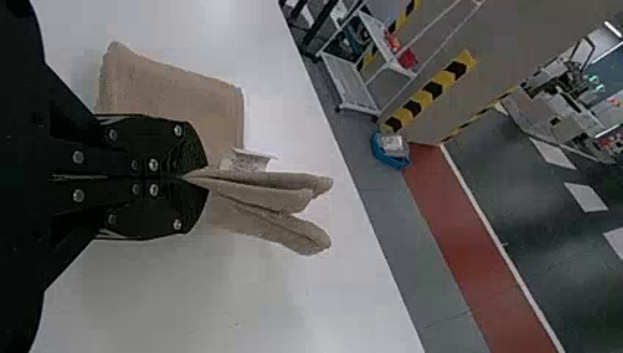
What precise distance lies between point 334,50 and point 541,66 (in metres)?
1.605

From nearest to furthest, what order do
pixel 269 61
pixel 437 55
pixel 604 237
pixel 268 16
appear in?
pixel 269 61 → pixel 268 16 → pixel 437 55 → pixel 604 237

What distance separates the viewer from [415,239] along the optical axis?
79.50 inches

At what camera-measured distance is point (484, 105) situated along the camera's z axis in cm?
257.6

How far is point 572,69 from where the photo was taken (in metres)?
8.218

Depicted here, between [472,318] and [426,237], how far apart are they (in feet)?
1.758

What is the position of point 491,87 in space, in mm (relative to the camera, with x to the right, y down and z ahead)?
(1318, -659, 2383)

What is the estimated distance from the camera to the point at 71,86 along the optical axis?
34.7 cm

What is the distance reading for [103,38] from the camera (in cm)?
40.7

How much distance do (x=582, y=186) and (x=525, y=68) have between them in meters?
5.430

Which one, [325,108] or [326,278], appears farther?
[325,108]

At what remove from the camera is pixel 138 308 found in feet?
0.900

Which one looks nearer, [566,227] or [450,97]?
[450,97]

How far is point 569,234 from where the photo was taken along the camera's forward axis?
3.961 meters

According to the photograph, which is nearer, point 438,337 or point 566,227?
point 438,337

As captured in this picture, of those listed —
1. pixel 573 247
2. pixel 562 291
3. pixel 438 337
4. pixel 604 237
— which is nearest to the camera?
pixel 438 337

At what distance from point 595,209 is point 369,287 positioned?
7.177 m

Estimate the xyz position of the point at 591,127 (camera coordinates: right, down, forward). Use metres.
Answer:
(7.532, -1.311, 8.654)

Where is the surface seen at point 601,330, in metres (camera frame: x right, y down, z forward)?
(2.576, 1.399, 2.867)

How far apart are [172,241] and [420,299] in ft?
5.615

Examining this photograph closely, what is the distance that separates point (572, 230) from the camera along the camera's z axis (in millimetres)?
4128

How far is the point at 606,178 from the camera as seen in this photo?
8.084 m

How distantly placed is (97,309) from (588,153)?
37.515 feet
